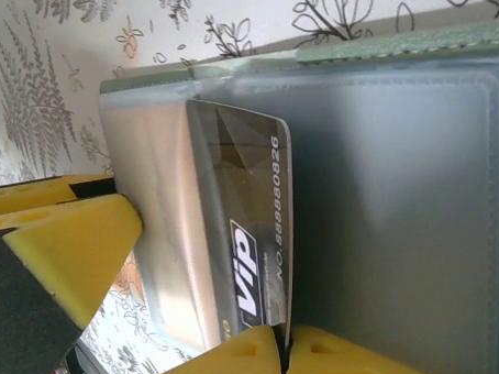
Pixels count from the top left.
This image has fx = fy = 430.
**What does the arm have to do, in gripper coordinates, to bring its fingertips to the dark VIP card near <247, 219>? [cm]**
Left 0.8 centimeters / up 2.1 centimeters / forward 1.9 centimeters

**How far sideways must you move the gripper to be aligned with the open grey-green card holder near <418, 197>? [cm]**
Right 2.2 centimeters

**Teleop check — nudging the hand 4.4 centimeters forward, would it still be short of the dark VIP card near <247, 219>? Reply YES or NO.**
NO

